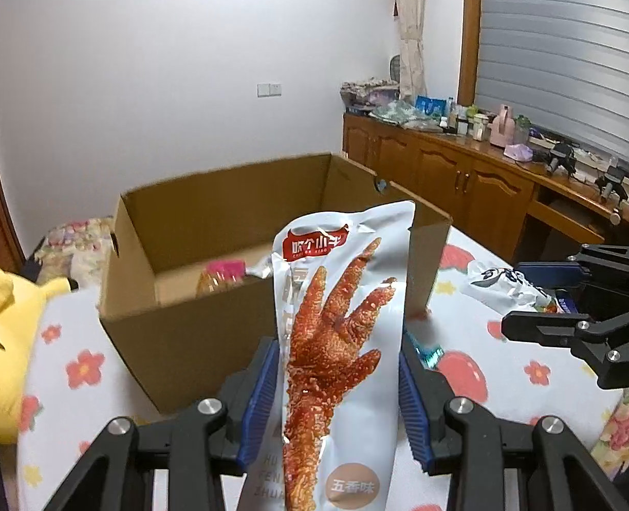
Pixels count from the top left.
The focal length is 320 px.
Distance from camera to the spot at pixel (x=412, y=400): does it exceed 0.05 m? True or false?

True

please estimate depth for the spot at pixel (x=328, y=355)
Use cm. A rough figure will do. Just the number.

12

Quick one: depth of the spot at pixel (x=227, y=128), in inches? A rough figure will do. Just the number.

75

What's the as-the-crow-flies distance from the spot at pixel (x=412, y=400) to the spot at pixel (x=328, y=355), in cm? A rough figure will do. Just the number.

4

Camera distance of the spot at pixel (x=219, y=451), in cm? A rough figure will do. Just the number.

7

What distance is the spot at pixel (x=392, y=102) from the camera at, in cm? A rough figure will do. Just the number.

188

